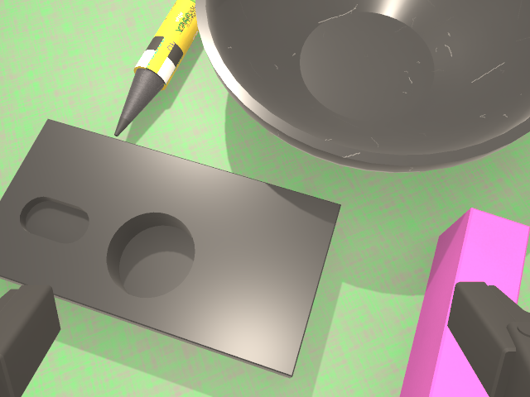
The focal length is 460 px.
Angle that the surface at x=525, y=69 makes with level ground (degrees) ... 48
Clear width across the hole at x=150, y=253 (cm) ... 4
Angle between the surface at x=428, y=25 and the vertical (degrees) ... 60
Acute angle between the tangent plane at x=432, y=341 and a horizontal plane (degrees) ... 90
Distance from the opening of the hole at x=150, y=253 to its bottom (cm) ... 2
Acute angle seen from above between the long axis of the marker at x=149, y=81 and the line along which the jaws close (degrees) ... 67
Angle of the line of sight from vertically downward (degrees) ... 22
